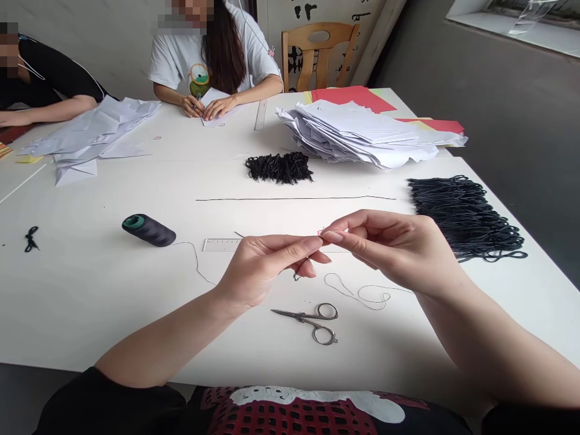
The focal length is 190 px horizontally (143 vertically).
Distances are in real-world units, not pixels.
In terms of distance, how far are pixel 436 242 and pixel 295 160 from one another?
15.81 inches

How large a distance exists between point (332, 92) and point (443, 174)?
2.140ft

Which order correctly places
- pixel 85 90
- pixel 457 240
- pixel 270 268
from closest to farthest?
pixel 270 268
pixel 457 240
pixel 85 90

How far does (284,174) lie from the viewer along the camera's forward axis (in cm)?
47.7

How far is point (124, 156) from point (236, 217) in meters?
0.52

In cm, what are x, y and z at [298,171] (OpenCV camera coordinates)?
(1.5, -15.1, 48.0)

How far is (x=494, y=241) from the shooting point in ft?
1.36

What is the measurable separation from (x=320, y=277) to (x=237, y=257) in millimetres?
213

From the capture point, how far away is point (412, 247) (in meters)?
0.17

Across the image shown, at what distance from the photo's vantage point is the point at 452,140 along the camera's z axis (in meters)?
0.60

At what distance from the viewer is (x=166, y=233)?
338mm

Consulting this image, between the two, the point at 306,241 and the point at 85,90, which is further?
the point at 85,90

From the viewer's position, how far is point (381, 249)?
16.7cm

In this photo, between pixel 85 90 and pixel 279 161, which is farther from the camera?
pixel 85 90

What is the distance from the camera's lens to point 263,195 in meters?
0.46

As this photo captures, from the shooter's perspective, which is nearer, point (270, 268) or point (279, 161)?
point (270, 268)

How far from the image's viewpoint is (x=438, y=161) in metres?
0.56

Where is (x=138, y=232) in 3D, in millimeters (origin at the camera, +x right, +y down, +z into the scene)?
(-260, 34, 287)

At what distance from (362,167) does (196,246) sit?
48.5 centimetres

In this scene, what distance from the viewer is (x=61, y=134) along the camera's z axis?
590mm

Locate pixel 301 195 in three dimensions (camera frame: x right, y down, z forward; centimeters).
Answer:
(2.3, -7.0, 46.3)

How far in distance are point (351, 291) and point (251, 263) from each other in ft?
0.79

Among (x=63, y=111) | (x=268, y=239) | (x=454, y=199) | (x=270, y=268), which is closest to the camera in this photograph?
(x=270, y=268)
